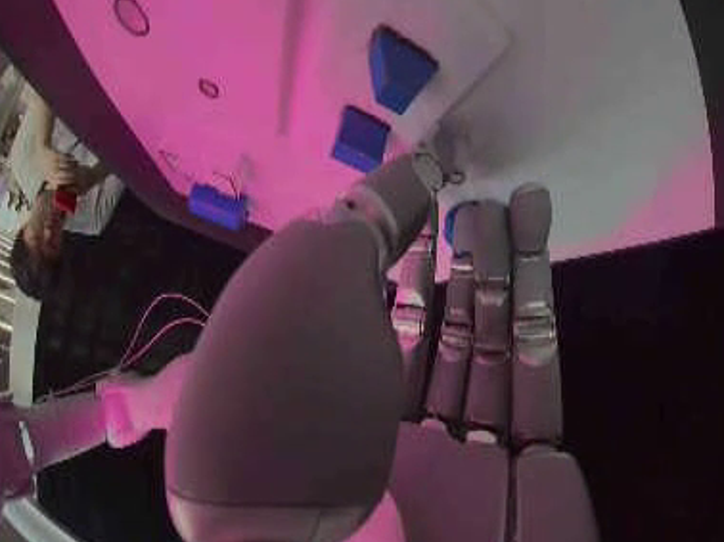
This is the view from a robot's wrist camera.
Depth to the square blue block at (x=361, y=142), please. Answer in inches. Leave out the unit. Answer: 4.0
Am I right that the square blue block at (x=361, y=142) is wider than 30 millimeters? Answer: no
